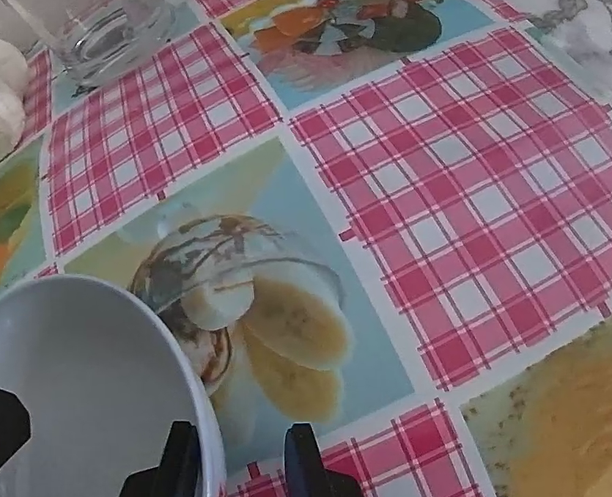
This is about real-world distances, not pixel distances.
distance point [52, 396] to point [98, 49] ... 22.4 centimetres
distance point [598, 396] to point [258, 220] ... 13.3 centimetres
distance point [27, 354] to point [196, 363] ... 5.9 centimetres
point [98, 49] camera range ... 24.8 centimetres
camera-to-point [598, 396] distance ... 11.0 centimetres
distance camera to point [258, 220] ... 16.9 centimetres
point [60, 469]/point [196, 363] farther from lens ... point [196, 363]
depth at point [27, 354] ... 12.3 centimetres
